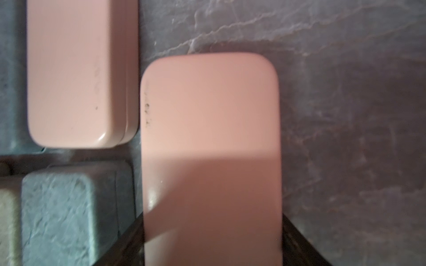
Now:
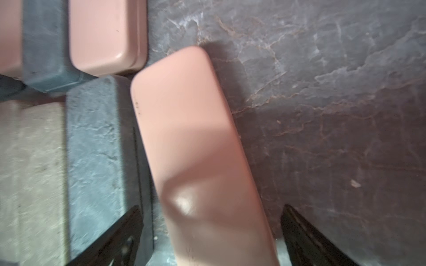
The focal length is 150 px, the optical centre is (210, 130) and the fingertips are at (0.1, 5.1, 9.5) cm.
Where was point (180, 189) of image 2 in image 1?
out of view
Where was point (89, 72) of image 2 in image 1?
[57, 147]
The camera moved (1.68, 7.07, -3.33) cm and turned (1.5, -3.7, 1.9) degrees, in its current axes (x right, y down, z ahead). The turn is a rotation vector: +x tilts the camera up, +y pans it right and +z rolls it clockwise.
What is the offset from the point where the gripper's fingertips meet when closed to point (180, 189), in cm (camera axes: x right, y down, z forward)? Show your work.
In image 1: out of view, so can't triangulate
Depth by eye ≈ 10.6 cm
Right of the camera ≈ -2.1 cm
Down from the camera ≈ 3.9 cm
From the fingertips = (right, down, depth) − fingertips = (-2.1, 3.9, 10.6) − (0.1, 5.1, 9.5) = (-2.2, -1.2, 1.1) cm
Would closing now pinch that exact spot? maybe
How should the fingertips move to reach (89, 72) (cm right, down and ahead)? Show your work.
In image 1: (57, 147)
Lens distortion: small
Corrected for the turn = (57, 147) rotated by (-1.5, 3.7, -1.9) degrees = (76, 154)
Parallax in y = 154 − 72 = 82 px
Pixels from centre = 154 − 130 = 24 px
Depth = (focal length × move down − pixels from centre × move ahead) / parallax = (150 × 7.07 − 24 × (-3.33)) / 82 = (1060.5 − (-79.92)) / 82 = 1140.42 / 82 = 13.9 cm
Right of the camera ≈ -11.3 cm
Down from the camera ≈ -5.0 cm
From the fingertips = (right, down, depth) − fingertips = (-11.3, -5.0, 13.9) − (0.1, 5.1, 9.5) = (-11.4, -10.1, 4.4) cm
Would closing now pinch that exact spot? no
